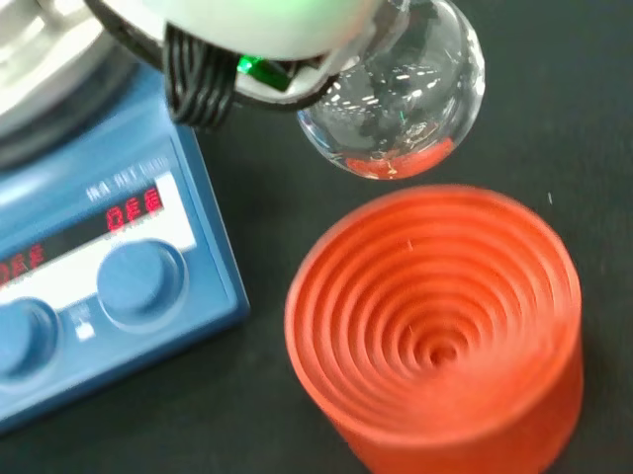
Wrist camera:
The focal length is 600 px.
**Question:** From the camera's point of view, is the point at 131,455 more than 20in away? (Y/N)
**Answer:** N

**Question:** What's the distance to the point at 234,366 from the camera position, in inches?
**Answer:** About 10in

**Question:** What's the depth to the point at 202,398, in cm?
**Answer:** About 26cm

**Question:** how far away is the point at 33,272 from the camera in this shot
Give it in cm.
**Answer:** About 28cm

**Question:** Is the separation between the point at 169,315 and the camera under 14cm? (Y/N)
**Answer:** N

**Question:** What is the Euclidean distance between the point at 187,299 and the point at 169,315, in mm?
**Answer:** About 10mm

